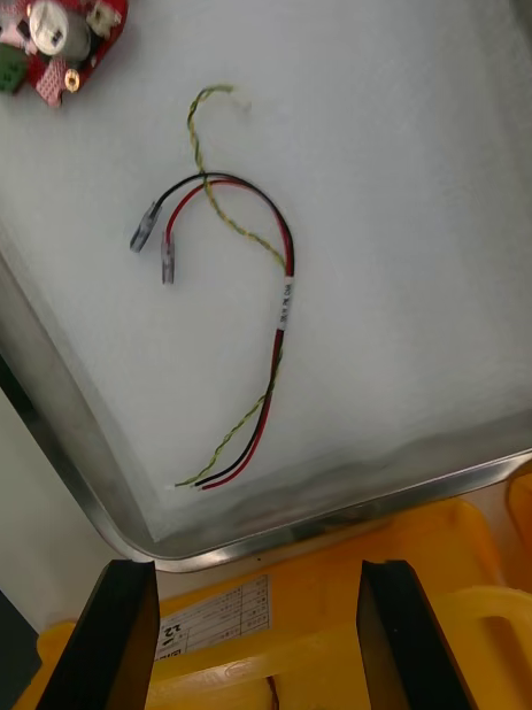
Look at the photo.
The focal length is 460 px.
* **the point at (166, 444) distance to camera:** 0.233 metres.
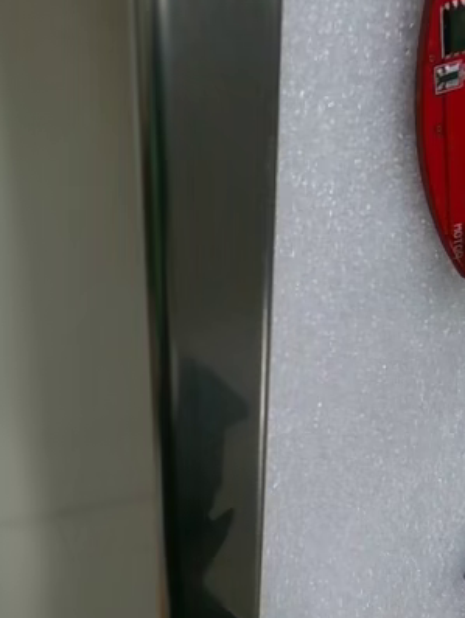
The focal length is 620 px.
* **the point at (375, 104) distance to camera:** 0.120 metres.
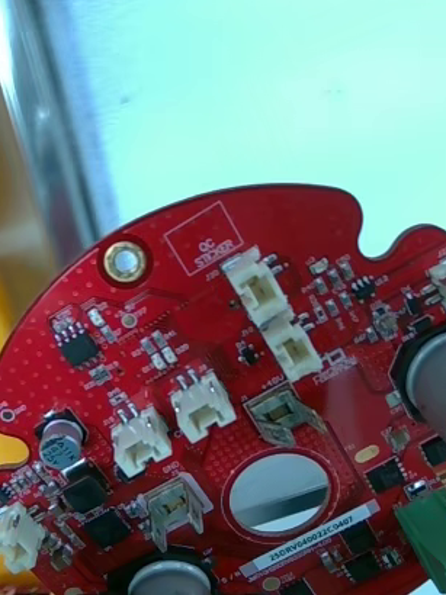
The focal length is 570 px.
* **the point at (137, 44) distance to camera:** 0.206 metres.
